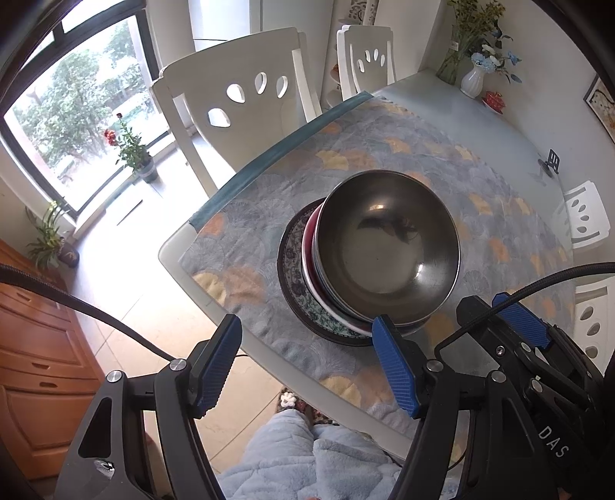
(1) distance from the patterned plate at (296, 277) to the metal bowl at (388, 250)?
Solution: 10.2 centimetres.
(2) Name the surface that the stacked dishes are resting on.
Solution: A table with a grey and orange patterned covering.
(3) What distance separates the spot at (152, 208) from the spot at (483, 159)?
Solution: 152.8 centimetres.
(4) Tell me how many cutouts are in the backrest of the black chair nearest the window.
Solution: That chair is white, not black; it has four visible cutouts.
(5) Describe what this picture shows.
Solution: A wide-angle view past black and blue grippers shows a metal bowl stacked with other dishes on a table, with white chairs, plants and a large window around it.
